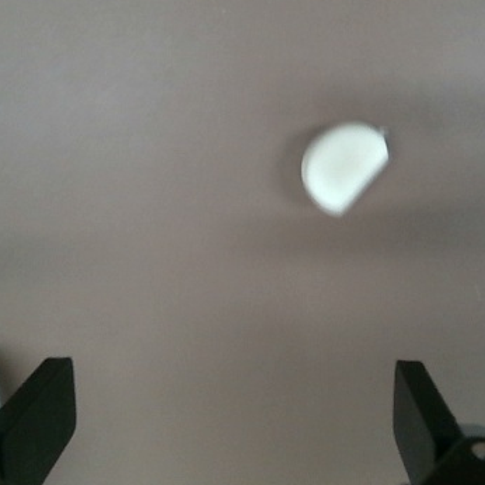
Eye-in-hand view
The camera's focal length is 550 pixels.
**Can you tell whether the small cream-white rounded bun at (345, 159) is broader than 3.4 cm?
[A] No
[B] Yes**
B

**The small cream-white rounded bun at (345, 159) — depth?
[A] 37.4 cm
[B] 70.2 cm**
A

